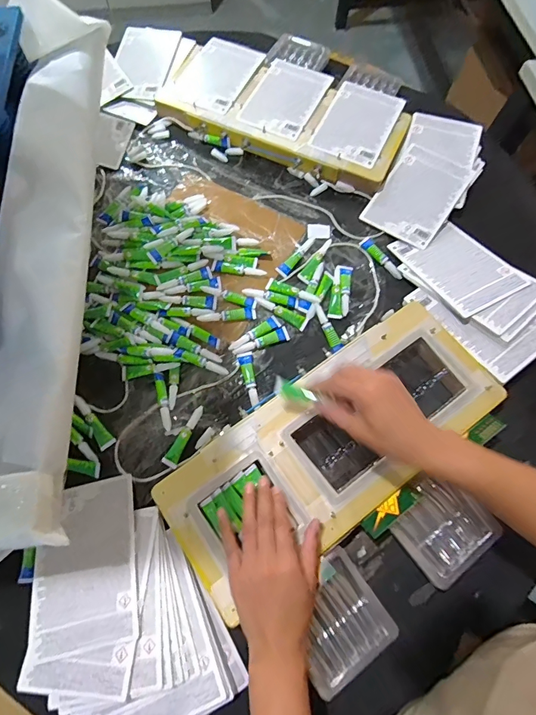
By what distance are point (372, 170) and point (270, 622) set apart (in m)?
0.621

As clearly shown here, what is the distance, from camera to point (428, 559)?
0.469 m

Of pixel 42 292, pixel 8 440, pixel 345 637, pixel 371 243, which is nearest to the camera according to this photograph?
pixel 8 440

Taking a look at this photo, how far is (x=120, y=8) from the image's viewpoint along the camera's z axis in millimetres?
1926

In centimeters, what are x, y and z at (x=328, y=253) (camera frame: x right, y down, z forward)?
(9.5, -16.6, 62.4)

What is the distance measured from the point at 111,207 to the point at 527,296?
25.02 inches

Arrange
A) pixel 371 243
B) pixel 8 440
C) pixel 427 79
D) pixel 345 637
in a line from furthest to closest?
1. pixel 427 79
2. pixel 371 243
3. pixel 345 637
4. pixel 8 440

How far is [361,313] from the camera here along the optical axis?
1.926 ft

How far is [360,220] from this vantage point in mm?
647

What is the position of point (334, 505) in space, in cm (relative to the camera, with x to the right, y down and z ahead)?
(7.5, 16.8, 47.0)

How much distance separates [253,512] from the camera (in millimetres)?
429

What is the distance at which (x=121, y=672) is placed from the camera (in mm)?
401

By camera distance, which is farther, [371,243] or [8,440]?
[371,243]

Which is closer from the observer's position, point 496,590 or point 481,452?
point 481,452

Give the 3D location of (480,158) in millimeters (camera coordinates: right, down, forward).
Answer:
(362, -341, 681)

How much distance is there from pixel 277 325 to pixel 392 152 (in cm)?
35.8

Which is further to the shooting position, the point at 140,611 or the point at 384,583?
the point at 384,583

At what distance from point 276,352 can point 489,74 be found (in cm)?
131.1

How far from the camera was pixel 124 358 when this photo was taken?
0.537 m

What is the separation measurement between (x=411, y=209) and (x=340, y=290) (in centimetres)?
18.8

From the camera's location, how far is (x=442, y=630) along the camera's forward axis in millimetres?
481

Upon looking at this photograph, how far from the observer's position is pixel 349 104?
67.8cm

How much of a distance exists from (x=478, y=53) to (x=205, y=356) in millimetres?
1483
